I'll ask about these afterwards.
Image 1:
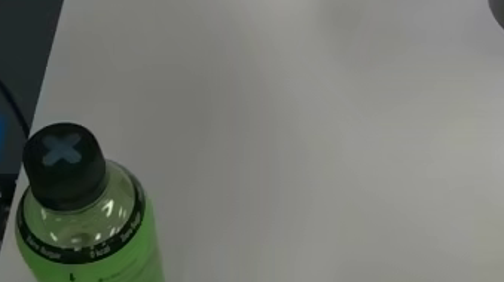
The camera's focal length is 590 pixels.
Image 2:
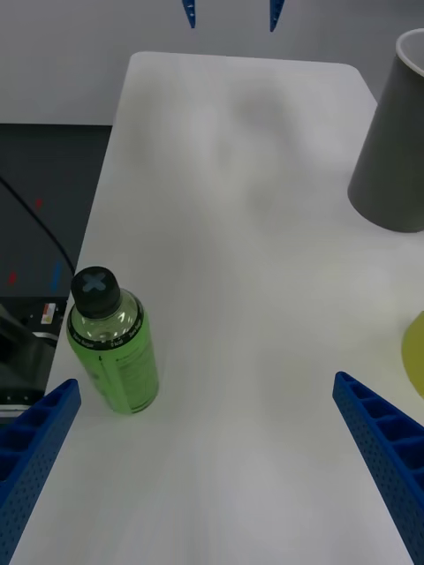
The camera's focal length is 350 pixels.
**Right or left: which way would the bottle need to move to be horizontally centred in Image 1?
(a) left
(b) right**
b

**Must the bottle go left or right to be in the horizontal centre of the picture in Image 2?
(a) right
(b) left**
a

